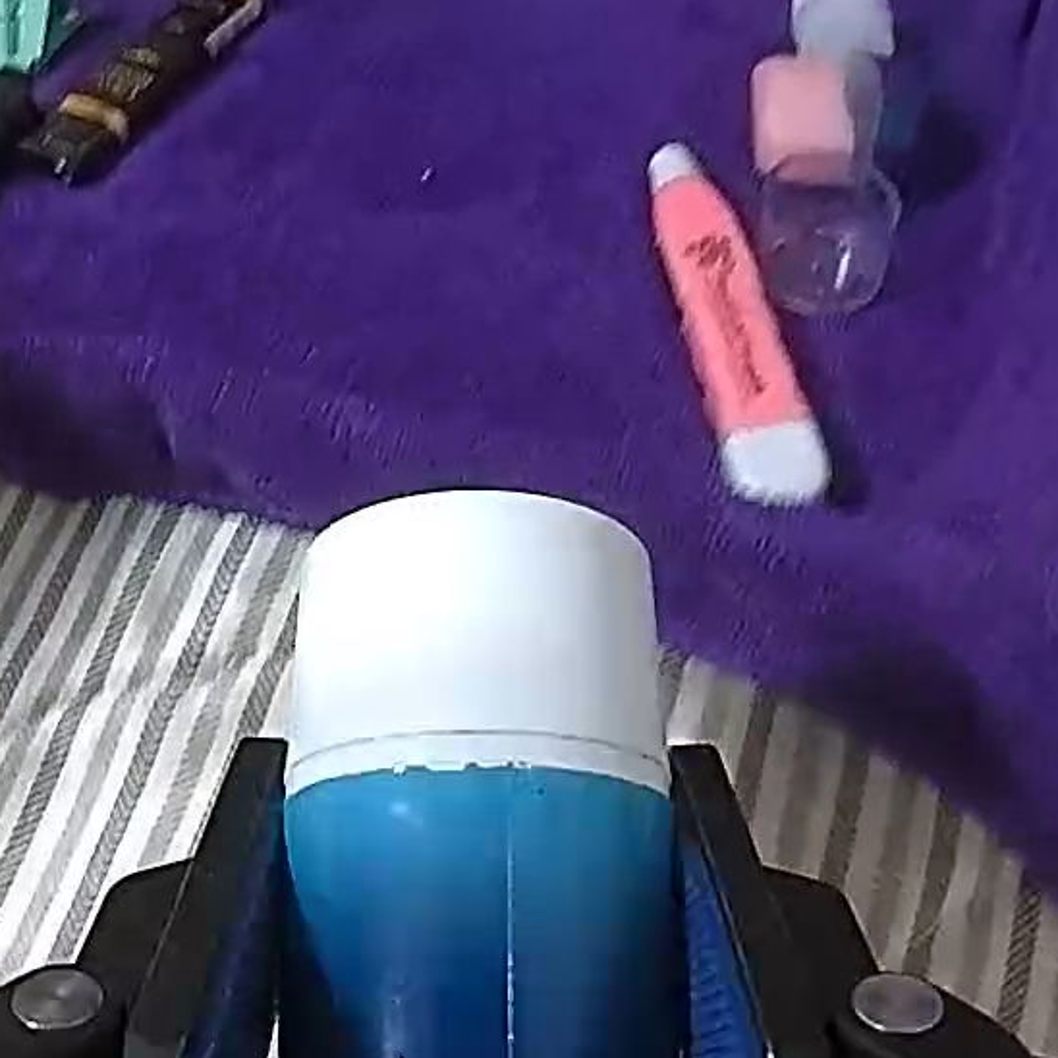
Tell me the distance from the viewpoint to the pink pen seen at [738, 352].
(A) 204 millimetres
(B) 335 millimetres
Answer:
A
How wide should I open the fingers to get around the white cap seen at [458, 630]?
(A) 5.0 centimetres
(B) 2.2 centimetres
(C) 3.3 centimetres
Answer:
C
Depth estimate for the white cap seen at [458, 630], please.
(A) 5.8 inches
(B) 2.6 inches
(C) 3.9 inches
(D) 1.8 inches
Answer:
C
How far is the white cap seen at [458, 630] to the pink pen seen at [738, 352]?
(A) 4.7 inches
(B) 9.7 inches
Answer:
A
